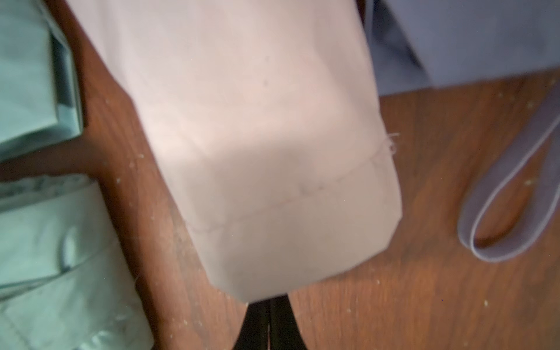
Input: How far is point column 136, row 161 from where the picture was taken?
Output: 87 mm
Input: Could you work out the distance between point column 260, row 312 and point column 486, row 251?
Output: 107 mm
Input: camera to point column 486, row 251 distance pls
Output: 91 mm
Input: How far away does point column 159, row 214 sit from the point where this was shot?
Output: 94 mm
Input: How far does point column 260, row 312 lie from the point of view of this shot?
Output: 71 mm
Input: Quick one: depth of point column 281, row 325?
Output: 66 mm
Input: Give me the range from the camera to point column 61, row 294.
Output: 76 mm
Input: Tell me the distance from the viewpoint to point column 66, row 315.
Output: 78 mm
